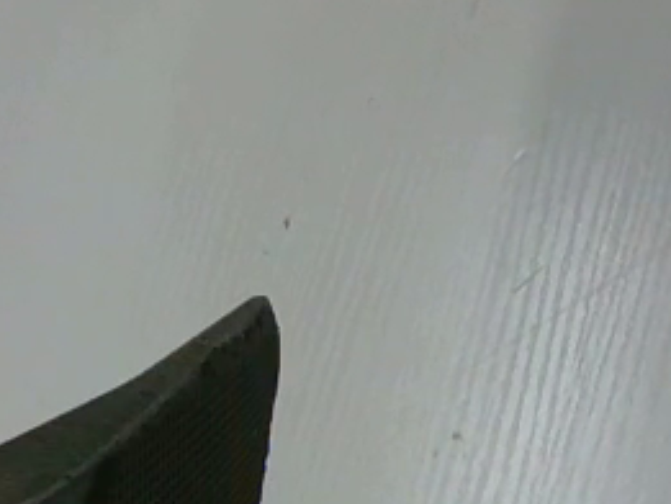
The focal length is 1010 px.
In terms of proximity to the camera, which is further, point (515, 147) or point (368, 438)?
point (368, 438)

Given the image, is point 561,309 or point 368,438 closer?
point 561,309

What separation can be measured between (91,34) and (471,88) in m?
0.147

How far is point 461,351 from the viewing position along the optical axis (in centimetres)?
27.8

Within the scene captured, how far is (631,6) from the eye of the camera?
254 millimetres

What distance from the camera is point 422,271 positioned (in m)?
0.285

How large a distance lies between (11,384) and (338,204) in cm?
14.4

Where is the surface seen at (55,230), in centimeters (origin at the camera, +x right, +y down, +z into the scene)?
(-9.4, -0.8, 36.3)

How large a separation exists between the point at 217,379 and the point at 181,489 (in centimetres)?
1.6

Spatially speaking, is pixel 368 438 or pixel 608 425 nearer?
pixel 608 425

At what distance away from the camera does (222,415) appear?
124 millimetres

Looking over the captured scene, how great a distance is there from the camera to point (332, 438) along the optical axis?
11.81 inches

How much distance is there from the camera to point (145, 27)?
0.345 meters

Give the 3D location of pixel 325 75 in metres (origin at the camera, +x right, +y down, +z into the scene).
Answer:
(-0.002, -0.053, 0.305)

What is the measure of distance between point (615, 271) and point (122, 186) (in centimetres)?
17.2

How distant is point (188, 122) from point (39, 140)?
66 millimetres

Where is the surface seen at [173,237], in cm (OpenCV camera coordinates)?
(-5.0, -0.5, 33.5)

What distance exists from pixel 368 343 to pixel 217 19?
0.117 meters

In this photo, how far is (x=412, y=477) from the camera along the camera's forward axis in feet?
0.936

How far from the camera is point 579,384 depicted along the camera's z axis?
0.259 m

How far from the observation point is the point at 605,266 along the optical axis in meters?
0.256
